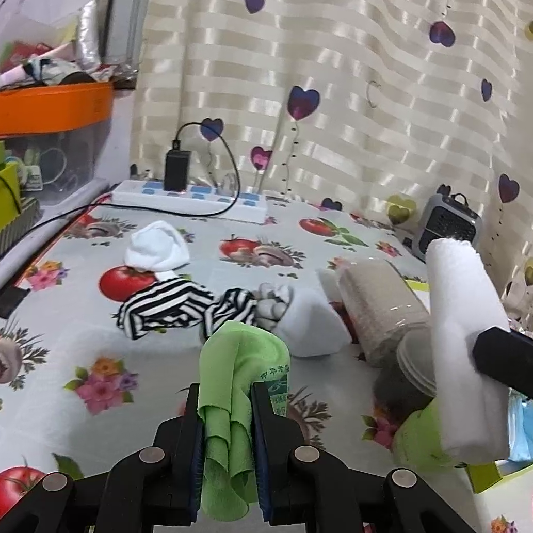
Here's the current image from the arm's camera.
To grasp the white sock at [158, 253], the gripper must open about 7 centimetres.
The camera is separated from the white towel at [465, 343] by 10 centimetres.
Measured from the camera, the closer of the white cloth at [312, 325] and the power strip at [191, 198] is the white cloth.
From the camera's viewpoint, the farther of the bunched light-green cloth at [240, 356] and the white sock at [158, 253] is the white sock.
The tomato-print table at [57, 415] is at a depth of 20 centimetres.
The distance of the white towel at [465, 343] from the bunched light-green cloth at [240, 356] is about 9 centimetres.
